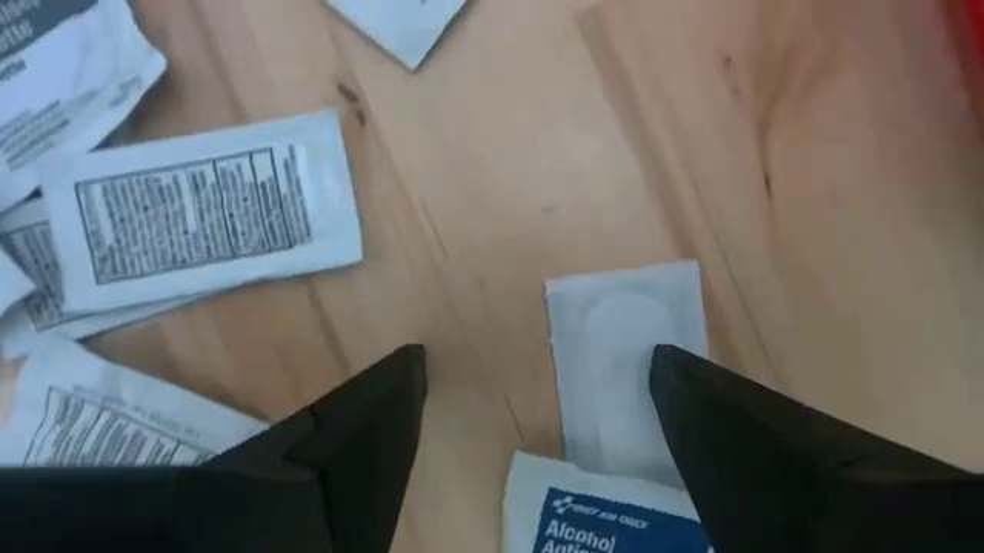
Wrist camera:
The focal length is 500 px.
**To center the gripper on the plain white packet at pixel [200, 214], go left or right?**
Left.

